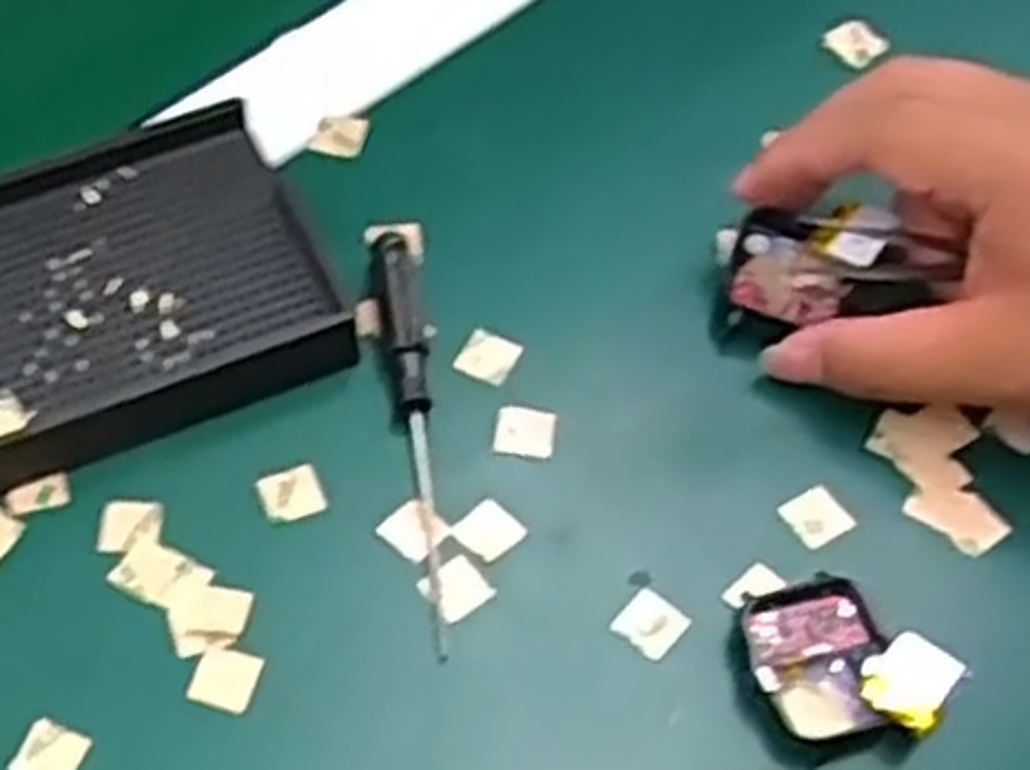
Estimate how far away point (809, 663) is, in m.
0.375
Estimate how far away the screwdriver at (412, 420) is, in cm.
41.1
